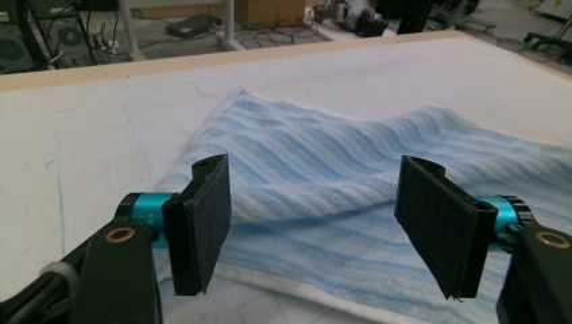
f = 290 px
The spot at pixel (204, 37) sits 1.968 m from the camera.
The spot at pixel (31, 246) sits 0.157 m from the camera.
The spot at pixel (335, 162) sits 0.225 m from the camera.
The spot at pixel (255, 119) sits 0.261 m from the camera.
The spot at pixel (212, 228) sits 0.081 m from the camera.
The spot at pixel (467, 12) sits 3.149 m from the camera.
